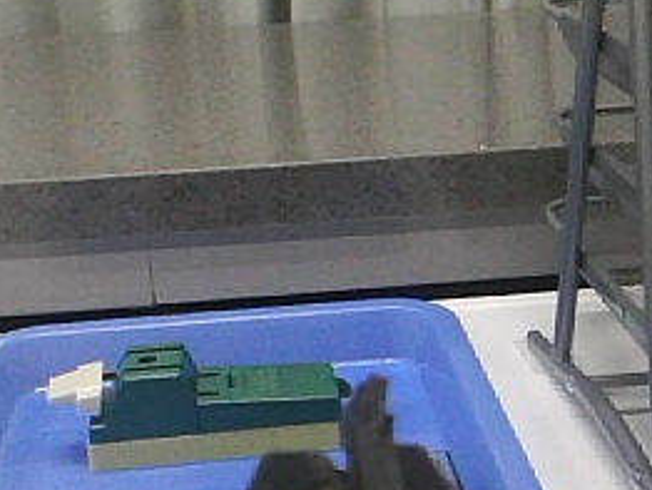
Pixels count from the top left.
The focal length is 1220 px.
Input: does the camera sit more than 40 cm from the surface at x=399, y=317
(A) Yes (B) No
Output: A
Input: Report the depth difference of the surface at x=389, y=309 with respect to the surface at x=133, y=456.
(A) 19 cm (B) 10 cm (C) 6 cm
Output: B
Input: I want to know how far the surface at x=309, y=384 is from the camera.
(A) 7 cm (B) 29 cm (C) 58 cm (D) 14 cm
Output: C
Input: Checking: how far is the surface at x=334, y=155 from my camera right now?
(A) 158 cm (B) 75 cm (C) 331 cm
Output: B
